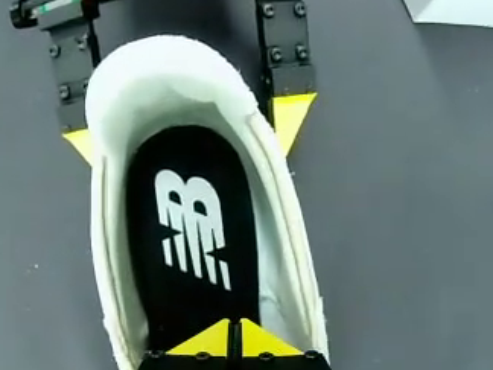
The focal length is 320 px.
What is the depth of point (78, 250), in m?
0.190
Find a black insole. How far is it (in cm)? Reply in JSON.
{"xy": [189, 194], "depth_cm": 14.5}
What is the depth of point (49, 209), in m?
0.190
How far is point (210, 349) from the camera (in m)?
0.094
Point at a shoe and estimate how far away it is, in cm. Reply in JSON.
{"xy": [198, 227], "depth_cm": 14.6}
